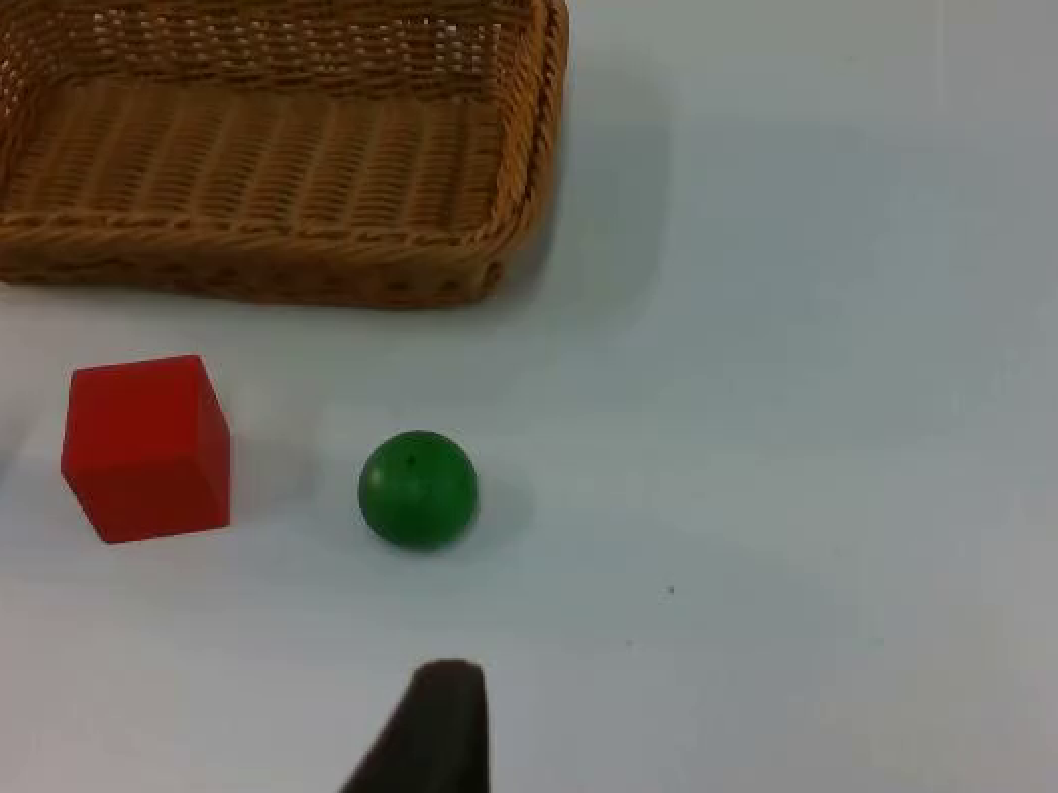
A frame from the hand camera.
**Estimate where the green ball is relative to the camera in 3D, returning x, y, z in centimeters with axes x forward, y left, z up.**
(43.7, 3.9, -2.7)

